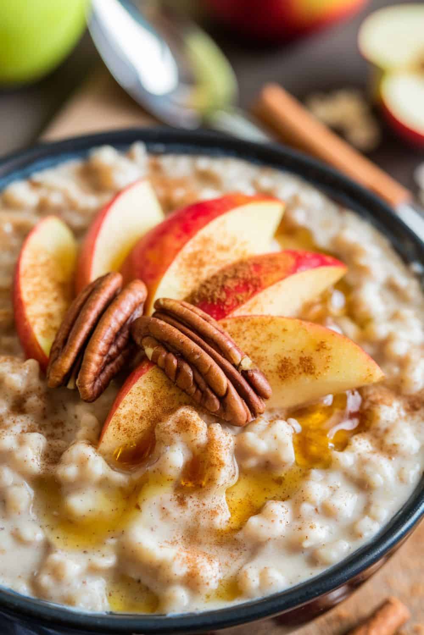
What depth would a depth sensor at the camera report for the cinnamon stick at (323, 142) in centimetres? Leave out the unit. 38.2
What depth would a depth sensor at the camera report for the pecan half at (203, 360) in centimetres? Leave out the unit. 27.1
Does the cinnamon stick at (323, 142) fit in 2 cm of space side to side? yes
